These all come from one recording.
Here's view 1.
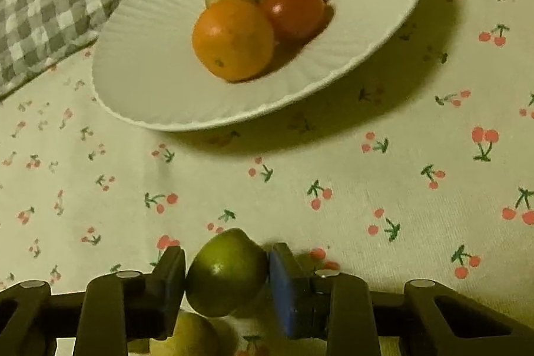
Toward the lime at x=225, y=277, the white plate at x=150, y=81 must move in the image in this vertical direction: down.
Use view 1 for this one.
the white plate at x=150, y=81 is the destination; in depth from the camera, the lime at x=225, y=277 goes farther
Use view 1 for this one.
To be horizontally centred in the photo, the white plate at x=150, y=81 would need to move right.
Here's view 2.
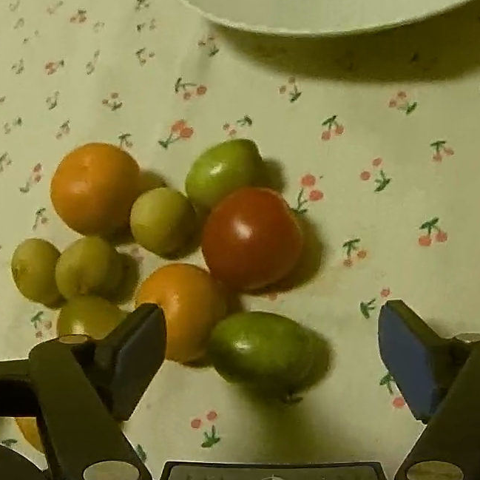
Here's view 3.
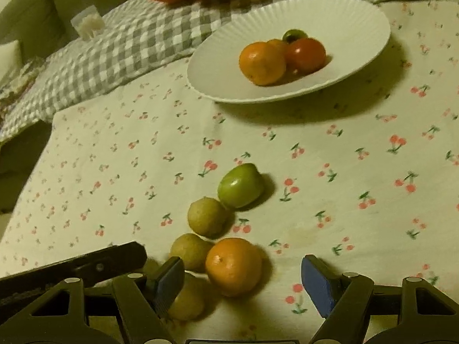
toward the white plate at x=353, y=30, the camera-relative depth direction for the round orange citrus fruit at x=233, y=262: farther
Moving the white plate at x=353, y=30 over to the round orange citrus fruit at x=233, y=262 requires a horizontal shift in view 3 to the left.
